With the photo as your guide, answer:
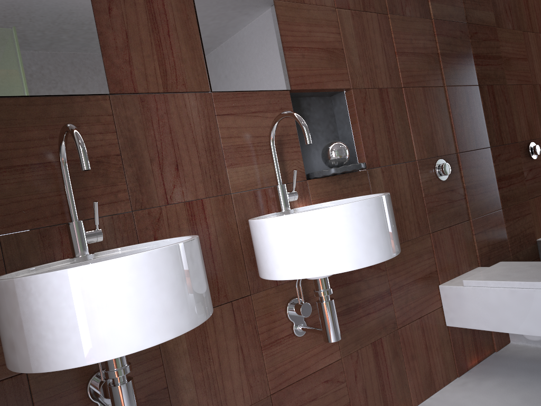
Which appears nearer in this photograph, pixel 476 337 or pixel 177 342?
pixel 177 342

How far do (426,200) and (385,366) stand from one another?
712 millimetres

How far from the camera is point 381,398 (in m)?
1.73

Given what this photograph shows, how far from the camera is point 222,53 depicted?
1472 millimetres

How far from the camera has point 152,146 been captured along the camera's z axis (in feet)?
4.29

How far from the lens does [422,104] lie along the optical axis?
207cm

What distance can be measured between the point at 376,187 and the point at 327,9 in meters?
0.71

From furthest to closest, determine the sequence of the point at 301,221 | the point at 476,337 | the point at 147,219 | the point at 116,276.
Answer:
the point at 476,337, the point at 147,219, the point at 301,221, the point at 116,276

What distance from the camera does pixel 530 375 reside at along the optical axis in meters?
1.92

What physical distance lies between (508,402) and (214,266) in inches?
48.9

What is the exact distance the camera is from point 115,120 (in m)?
1.25

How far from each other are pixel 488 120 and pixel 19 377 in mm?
2256

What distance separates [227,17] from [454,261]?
141 cm

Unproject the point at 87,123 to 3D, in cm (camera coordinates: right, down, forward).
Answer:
(-47, -20, 121)

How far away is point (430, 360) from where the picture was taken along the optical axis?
75.7 inches

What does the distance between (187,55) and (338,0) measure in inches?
29.6

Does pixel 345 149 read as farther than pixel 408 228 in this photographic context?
No

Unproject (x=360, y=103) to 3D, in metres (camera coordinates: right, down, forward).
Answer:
(0.35, -0.39, 1.84)

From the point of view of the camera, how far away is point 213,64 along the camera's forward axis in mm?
1448

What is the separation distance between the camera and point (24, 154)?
111 cm

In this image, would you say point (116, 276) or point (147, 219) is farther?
point (147, 219)

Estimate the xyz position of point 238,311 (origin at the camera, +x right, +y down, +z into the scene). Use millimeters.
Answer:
(-98, 327, 1412)

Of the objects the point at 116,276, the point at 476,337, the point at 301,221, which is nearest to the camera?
the point at 116,276
